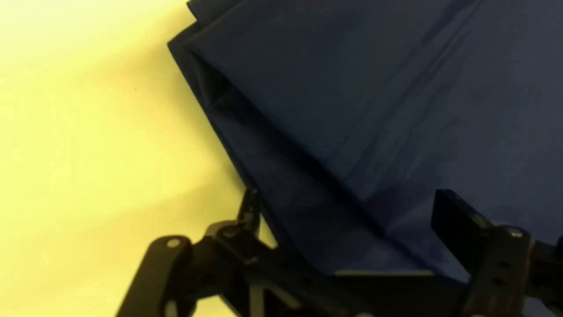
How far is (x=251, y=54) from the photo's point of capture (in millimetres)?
161

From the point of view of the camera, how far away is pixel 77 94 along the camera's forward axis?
18.0 centimetres

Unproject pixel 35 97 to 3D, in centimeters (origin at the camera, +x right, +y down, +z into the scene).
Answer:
(-13.5, -3.4, 17.7)

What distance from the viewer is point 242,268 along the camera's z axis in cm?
9.9

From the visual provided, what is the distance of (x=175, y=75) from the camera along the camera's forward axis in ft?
0.62

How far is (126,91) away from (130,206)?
65 mm

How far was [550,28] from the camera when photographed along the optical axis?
19.8 centimetres

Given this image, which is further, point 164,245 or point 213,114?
point 213,114

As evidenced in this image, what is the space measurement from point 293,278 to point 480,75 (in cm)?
17.9

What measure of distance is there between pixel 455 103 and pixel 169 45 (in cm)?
16.8

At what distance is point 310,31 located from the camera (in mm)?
169

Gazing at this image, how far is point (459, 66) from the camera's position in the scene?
194 mm

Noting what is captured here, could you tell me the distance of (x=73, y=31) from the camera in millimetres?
182

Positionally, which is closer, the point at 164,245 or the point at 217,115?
the point at 164,245

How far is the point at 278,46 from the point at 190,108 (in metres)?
0.06

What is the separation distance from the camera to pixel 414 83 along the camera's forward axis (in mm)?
189

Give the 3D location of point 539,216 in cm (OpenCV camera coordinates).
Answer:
(15.0, 3.3, 18.8)

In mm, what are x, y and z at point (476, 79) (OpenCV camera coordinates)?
(116, -48, 194)

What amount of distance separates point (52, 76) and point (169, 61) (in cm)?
6.3

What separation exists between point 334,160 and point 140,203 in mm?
111
